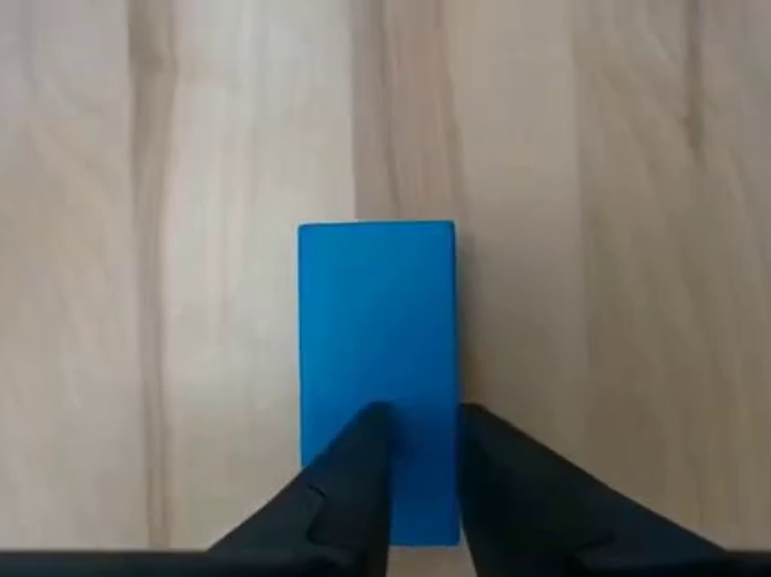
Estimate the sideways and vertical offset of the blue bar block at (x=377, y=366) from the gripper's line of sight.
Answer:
0.8 cm left, 1.5 cm up
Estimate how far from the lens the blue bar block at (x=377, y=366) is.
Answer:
10.4 cm
